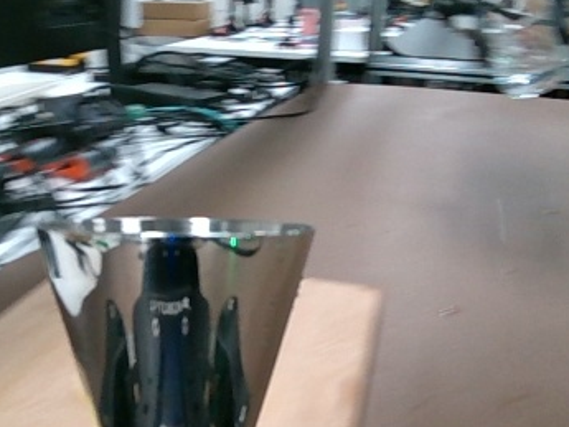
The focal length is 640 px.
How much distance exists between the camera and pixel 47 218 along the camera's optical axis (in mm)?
607

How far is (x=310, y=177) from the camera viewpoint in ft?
2.547

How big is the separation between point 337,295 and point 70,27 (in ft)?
2.447

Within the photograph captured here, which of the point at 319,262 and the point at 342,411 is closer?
the point at 342,411

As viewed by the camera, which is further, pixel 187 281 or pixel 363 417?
pixel 363 417

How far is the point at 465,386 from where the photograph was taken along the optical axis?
0.396m

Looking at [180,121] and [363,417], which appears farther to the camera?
[180,121]

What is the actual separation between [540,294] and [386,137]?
50.1cm

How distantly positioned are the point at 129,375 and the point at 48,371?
28.7 centimetres

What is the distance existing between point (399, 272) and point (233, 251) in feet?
1.496

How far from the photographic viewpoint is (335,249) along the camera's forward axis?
0.580 meters

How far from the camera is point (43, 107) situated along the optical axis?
0.812 meters

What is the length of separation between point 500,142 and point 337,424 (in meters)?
0.749

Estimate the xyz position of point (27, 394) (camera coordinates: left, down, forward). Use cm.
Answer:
(13.8, 9.7, 33.1)

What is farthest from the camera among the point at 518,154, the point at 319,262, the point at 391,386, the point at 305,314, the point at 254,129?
the point at 254,129

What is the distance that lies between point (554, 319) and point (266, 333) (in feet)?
1.406

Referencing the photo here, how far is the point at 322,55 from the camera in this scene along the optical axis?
4.547ft

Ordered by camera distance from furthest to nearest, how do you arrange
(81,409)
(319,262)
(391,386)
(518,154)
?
1. (518,154)
2. (319,262)
3. (391,386)
4. (81,409)

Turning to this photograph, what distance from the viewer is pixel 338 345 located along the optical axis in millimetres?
401

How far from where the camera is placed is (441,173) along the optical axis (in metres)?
0.813

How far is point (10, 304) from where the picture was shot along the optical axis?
444 mm

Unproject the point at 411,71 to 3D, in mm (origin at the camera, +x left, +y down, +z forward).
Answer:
(-353, -398, 1830)

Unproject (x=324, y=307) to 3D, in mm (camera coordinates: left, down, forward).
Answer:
(-26, 64, 442)
